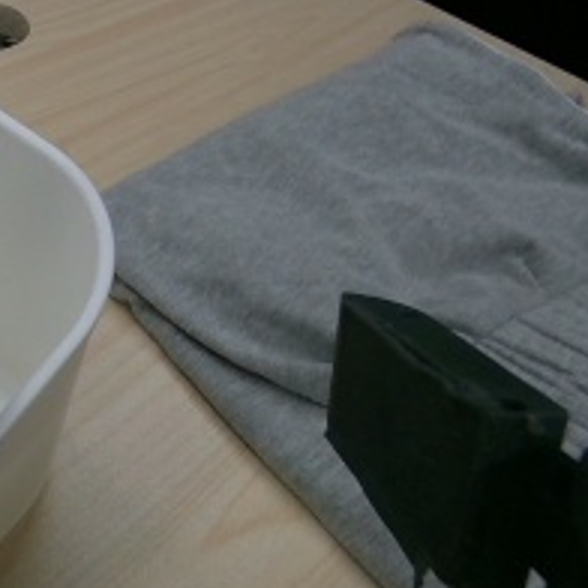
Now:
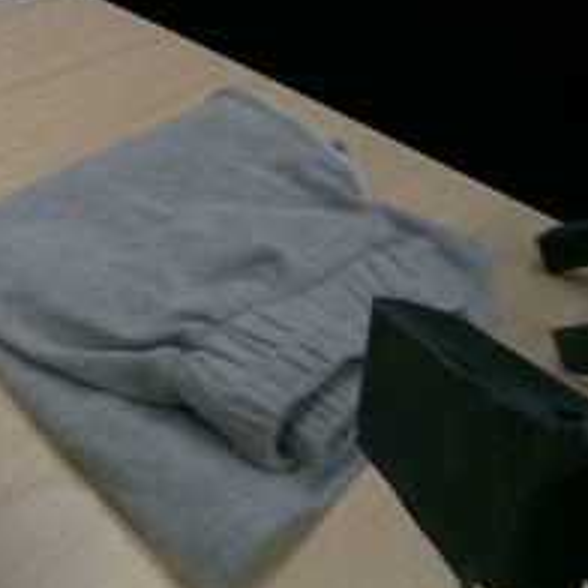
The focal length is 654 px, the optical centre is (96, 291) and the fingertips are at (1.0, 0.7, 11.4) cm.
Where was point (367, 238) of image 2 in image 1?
out of view
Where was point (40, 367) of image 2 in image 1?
[250, 376]
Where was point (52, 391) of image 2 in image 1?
[265, 406]
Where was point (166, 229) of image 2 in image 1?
[372, 201]
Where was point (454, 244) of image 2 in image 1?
out of view
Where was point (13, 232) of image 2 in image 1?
[193, 199]
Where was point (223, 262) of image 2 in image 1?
[456, 249]
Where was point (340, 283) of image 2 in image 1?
out of view
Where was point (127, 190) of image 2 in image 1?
[321, 151]
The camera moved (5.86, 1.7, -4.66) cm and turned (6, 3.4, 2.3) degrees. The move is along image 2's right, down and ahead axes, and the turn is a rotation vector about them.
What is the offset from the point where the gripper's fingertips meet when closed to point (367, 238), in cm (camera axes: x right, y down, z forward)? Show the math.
In image 1: out of view, so can't triangulate
Estimated depth ≈ 29.6 cm
Right of the camera = (x - centre x) · depth / focal length = (367 - 96) · 29.6 / 654 = 12.3 cm
Down from the camera = (y - centre y) · depth / focal length = (238 - 291) · 29.6 / 654 = -2.4 cm
Offset = (right, down, depth) - fingertips = (12.3, -2.4, 29.6) - (1.0, 0.7, 11.4) = (11.3, -3.1, 18.2) cm
Would the fingertips close on that exact spot? no
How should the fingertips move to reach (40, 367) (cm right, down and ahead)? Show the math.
In image 1: (250, 376)
Lens distortion: small
Without the rotation = (250, 376) rotated by (-6, -3.4, -2.3) degrees = (217, 440)
Disparity in x = 217 - 40 = 177 px
Pixels from centre = 217 - 96 = 121 px
Depth = (focal length · move right - pixels from centre · move ahead) / disparity = (654 · 5.86 - 121 · (-4.66)) / 177 = (3832.44 - (-563.86)) / 177 = 4396.3 / 177 = 24.8 cm
Right of the camera = (x - centre x) · depth / focal length = (40 - 96) · 24.8 / 654 = -2.1 cm
Down from the camera = (y - centre y) · depth / focal length = (367 - 291) · 24.8 / 654 = 2.9 cm
Offset = (right, down, depth) - fingertips = (-2.1, 2.9, 24.8) - (1.0, 0.7, 11.4) = (-3.1, 2.2, 13.4) cm
Would the fingertips close on that exact spot? no
